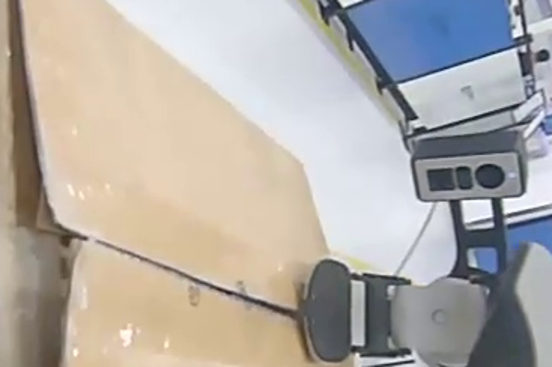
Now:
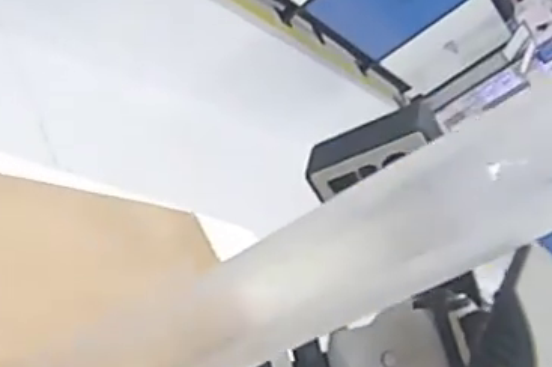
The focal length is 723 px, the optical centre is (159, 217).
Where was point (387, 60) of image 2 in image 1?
[405, 85]
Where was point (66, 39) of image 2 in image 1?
out of view
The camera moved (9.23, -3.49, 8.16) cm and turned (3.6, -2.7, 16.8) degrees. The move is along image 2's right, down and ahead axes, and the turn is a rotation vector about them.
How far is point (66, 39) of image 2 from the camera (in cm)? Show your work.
Match in image 1: out of view, so can't triangulate
Depth by eye ≈ 212.6 cm
